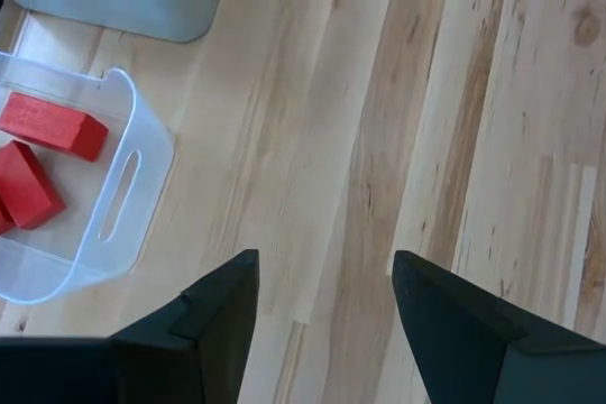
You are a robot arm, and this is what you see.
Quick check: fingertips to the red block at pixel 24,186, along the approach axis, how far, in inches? 6.1 in
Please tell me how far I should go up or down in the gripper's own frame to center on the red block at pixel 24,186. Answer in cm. 2.2 cm down
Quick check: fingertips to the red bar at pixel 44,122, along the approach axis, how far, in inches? 6.5 in
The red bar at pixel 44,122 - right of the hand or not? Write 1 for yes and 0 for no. 0
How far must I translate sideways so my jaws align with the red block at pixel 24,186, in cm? 21.2 cm left
